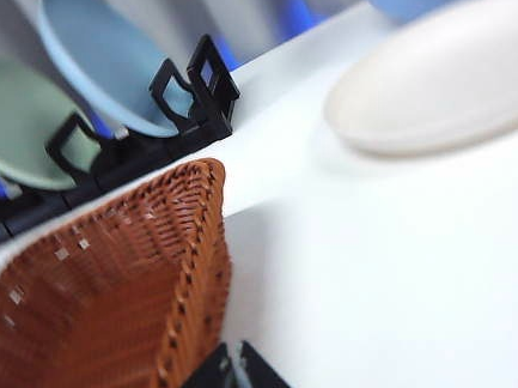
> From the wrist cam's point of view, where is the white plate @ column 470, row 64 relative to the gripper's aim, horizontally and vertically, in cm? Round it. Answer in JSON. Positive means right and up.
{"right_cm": 19, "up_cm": 6}
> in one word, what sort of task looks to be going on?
tidying
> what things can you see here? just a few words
woven basket, plates, black rack, white surface
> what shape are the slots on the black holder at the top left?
they look like four-sided loops, roughly diamond-shaped from this angle.
